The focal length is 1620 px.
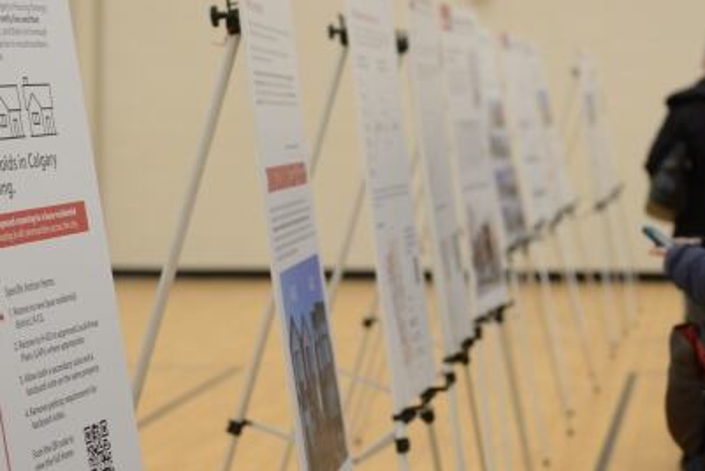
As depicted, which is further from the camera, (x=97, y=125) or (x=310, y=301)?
(x=97, y=125)

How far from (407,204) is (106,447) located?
1.64 meters

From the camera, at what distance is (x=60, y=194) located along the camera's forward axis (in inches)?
84.9

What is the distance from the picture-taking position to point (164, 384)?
7976 millimetres

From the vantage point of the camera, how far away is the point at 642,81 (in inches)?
455

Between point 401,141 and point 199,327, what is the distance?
20.4 ft

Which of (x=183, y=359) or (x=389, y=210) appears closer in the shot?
(x=389, y=210)

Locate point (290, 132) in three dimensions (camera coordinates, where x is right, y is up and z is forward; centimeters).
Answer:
(-11, 19, 298)

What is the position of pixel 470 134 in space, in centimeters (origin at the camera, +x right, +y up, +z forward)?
(37, 32, 507)

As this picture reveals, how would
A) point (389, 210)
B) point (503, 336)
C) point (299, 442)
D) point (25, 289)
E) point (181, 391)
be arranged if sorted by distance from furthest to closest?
point (181, 391) → point (503, 336) → point (389, 210) → point (299, 442) → point (25, 289)

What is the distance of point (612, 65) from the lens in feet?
38.0

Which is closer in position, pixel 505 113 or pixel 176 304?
pixel 505 113

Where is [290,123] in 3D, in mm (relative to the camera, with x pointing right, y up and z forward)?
(-113, 205, 2995)

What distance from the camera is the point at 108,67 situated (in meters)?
12.1

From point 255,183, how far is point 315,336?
343 inches

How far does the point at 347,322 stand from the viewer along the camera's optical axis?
9687 mm

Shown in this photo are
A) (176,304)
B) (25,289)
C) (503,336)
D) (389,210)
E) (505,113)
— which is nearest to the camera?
(25,289)

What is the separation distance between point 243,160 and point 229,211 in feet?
1.29

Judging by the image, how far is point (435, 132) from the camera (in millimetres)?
4237

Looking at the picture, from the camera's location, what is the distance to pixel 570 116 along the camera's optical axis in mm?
11730

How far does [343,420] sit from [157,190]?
917cm

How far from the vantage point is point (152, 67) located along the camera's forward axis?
12035 millimetres

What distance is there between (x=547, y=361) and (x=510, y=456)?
2.50 meters
